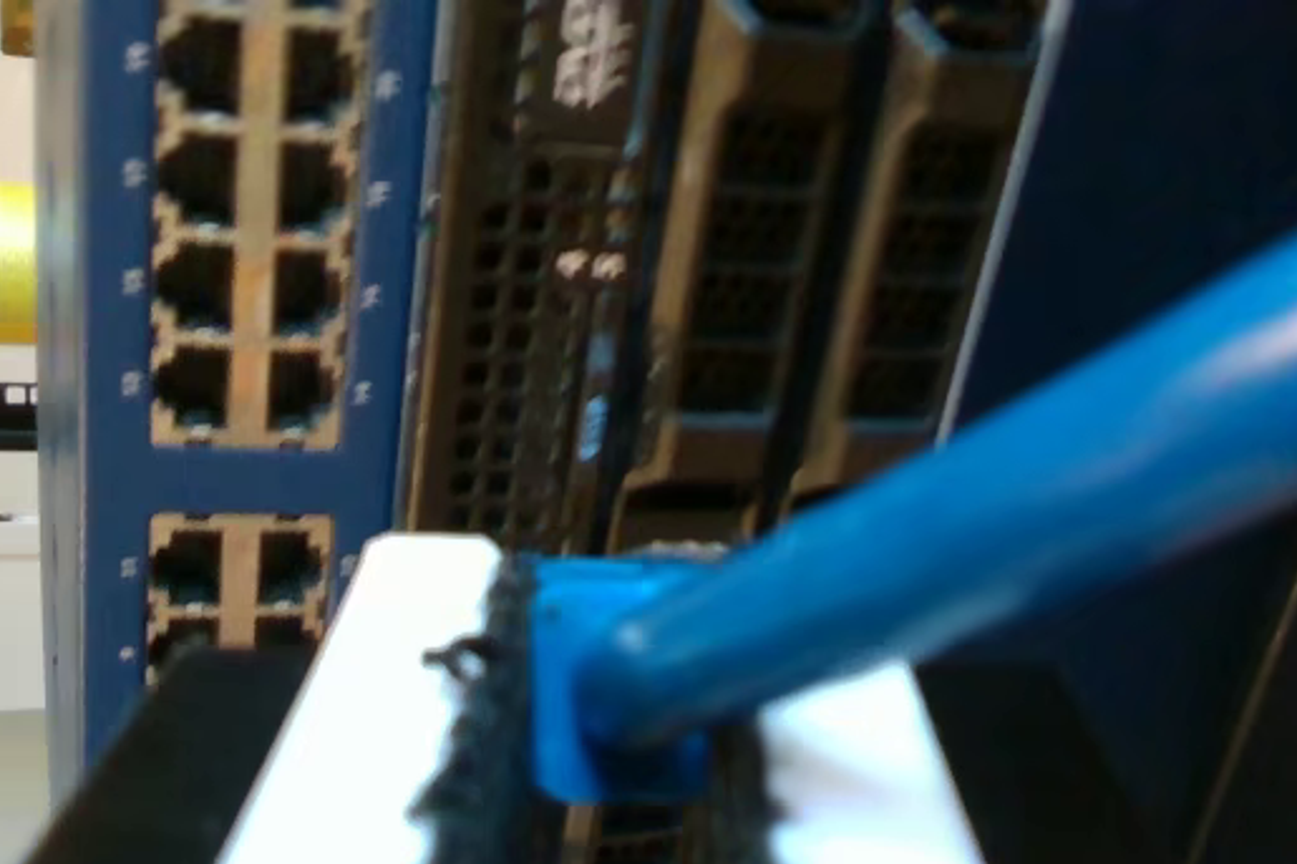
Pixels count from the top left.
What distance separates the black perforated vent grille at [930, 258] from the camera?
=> Roughly 0.222 meters
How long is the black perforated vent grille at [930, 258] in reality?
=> Roughly 0.042 meters
